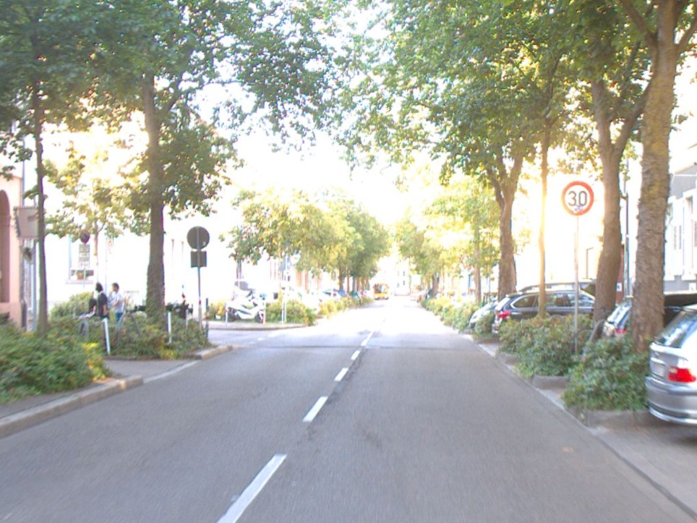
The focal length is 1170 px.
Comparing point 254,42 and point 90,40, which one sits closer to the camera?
point 90,40

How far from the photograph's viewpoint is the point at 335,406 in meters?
15.8

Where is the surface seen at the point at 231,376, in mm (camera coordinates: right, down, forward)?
(-2164, 2039, 21847)

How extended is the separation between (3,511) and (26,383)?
7.62 meters

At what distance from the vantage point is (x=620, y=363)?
45.6 ft

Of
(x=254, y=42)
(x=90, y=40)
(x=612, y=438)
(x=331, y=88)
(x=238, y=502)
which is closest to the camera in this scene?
(x=238, y=502)

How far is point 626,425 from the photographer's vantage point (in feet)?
42.7

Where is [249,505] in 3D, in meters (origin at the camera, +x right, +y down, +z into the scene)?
(-0.72, 1.70, 8.59)

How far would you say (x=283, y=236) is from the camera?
54813 millimetres

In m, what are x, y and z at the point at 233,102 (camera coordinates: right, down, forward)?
(-3.08, -4.09, 31.91)

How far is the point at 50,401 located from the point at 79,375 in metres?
1.25

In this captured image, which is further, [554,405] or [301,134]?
[301,134]

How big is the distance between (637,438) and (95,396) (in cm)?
821

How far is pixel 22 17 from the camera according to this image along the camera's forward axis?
64.5 feet

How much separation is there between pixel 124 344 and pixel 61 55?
8012mm

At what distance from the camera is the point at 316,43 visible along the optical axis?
27.7 metres

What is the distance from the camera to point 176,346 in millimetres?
26118

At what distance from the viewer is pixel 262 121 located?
3114 cm

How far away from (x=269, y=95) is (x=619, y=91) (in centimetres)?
1223

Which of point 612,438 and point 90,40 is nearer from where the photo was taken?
point 612,438

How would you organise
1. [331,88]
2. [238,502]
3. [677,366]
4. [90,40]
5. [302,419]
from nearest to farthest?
[238,502], [677,366], [302,419], [90,40], [331,88]

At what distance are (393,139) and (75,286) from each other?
19.4 metres

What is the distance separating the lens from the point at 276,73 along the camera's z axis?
91.6 ft
